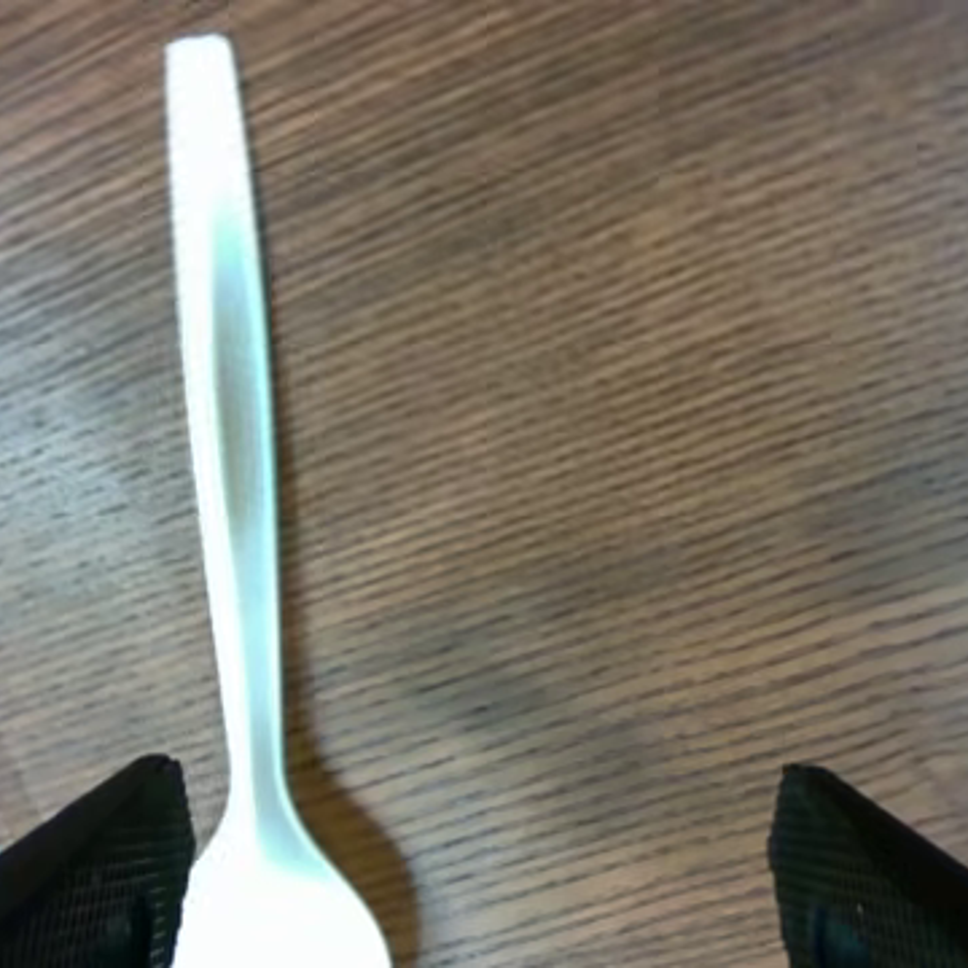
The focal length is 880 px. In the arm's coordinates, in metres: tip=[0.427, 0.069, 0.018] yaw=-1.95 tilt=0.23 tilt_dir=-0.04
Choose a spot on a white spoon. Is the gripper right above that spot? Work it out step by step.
White spoon: pixel (275, 912)
Where the gripper would land: (494, 689)
Error right in the image ≈ -0.032 m
Error up in the image ≈ -0.036 m
Image right, in the arm's axes = (cos(yaw), sin(yaw)) = (cos(-1.95), sin(-1.95)) = (-0.370, -0.929)
Image up, in the arm's axes = (-sin(yaw), cos(yaw)) = (0.929, -0.370)
Move = error right * image right + error up * image up = -0.032 * (-0.370, -0.929) + (-0.036) * (0.929, -0.370) = (-0.022, 0.043) m
Goal = tip + move = (0.427, 0.069) + (-0.022, 0.043) = (0.405, 0.112) m
Length of the move = sqrt((-0.022)^2 + 0.043^2) = 0.048 m
Lined up (within 0.02 m)? 0.048 >= 0.02, so no
